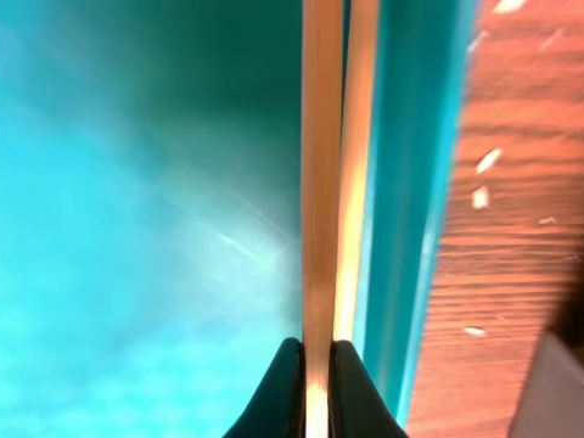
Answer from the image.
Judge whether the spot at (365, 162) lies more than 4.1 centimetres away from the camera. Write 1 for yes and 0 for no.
1
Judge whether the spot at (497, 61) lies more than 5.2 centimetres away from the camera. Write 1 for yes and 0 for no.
1
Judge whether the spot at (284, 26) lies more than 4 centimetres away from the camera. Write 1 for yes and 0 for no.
1
